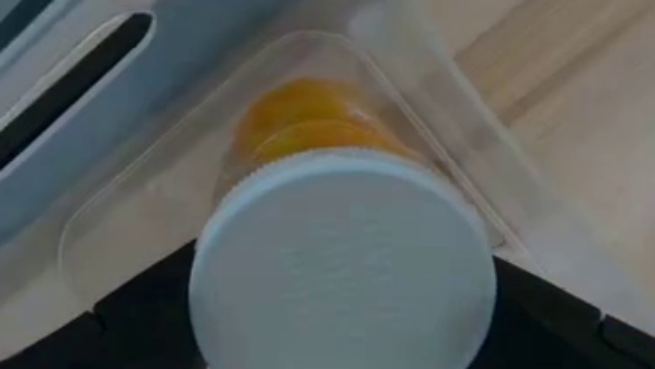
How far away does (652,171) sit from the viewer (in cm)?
15.8

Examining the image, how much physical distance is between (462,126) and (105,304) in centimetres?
11.3

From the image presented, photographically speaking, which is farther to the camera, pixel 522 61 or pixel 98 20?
pixel 522 61

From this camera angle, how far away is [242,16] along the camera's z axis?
15.3 cm

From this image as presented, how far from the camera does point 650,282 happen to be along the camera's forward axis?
16.1 cm

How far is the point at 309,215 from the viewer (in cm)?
7.3

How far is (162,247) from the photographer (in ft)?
0.562

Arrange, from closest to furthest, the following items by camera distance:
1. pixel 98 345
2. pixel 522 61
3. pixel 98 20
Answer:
pixel 98 345 → pixel 98 20 → pixel 522 61

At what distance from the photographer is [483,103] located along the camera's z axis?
0.524ft

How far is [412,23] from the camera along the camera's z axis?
0.520 feet

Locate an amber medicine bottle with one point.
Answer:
(306, 125)

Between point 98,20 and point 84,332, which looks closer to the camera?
point 84,332

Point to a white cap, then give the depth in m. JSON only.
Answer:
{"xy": [343, 284], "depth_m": 0.075}

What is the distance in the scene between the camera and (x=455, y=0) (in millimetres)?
157

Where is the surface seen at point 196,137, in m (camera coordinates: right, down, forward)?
(-0.039, -0.014, 0.166)

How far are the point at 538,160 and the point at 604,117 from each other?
0.78 inches

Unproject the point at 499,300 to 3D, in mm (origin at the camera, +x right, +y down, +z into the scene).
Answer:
(24, 17, 85)

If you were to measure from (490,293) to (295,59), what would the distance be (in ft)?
0.333

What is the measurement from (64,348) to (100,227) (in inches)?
4.60
